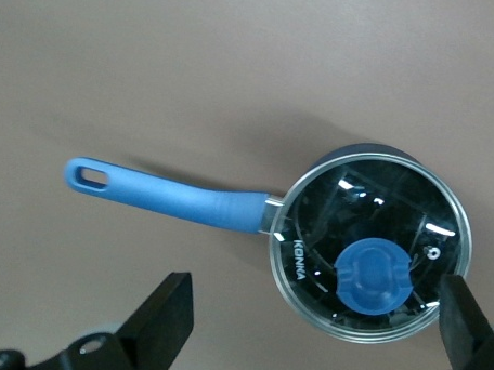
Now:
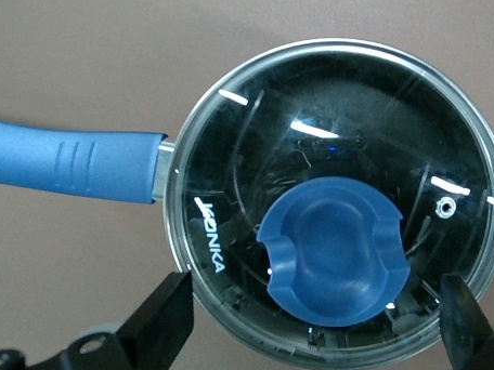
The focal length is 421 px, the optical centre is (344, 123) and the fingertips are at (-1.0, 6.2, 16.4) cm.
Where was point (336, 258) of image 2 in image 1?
[374, 279]
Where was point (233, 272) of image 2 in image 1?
[305, 280]
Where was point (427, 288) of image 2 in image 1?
[416, 297]
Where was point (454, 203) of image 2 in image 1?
[439, 251]
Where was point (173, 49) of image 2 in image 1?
[263, 126]
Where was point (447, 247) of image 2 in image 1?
[432, 274]
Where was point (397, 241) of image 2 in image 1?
[407, 272]
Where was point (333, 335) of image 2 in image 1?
[349, 321]
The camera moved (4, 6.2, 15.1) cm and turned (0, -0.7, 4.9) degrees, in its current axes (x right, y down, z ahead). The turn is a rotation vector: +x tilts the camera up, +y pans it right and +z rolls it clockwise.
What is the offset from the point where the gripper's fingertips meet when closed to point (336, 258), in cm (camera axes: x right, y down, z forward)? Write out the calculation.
Same point in image 1: (374, 279)
Lens distortion: small
Corrected for the turn = (374, 279) rotated by (0, 0.7, -4.9) degrees = (392, 276)
Shift in x = 392 - 336 = 56 px
Pixels from centre = 392 - 344 = 48 px
Depth = (focal length × move right - pixels from centre × move ahead) / shift = (421 × 4 - 48 × 15.1) / 56 = (1684 - 724.8) / 56 = 959.2 / 56 = 17.1 cm
Right of the camera = (x - centre x) × depth / focal length = (336 - 344) × 17.1 / 421 = -0.3 cm
Down from the camera = (y - centre y) × depth / focal length = (258 - 123) × 17.1 / 421 = 5.5 cm
From the fingertips = (right, down, depth) - fingertips = (-0.3, 5.5, 17.1) - (-1.0, 6.2, 16.4) = (0.7, -0.7, 0.7) cm
If I closed now, would that point be between the fingertips? maybe
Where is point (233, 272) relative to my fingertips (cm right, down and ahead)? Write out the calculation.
Same point in image 1: (305, 280)
Lens distortion: small
Corrected for the turn = (305, 280) rotated by (0, 0.7, -4.9) degrees = (324, 282)
Shift in x = 324 - 233 = 91 px
Pixels from centre = 324 - 344 = -20 px
Depth = (focal length × move right - pixels from centre × move ahead) / shift = (421 × 4 - (-20) × 15.1) / 91 = (1684 - (-302)) / 91 = 1986 / 91 = 21.8 cm
Right of the camera = (x - centre x) × depth / focal length = (233 - 344) × 21.8 / 421 = -5.7 cm
Down from the camera = (y - centre y) × depth / focal length = (272 - 123) × 21.8 / 421 = 7.7 cm
From the fingertips = (right, down, depth) - fingertips = (-5.7, 7.7, 21.8) - (-1.0, 6.2, 16.4) = (-4.7, 1.5, 5.4) cm
If I closed now, would that point be between the fingertips? no
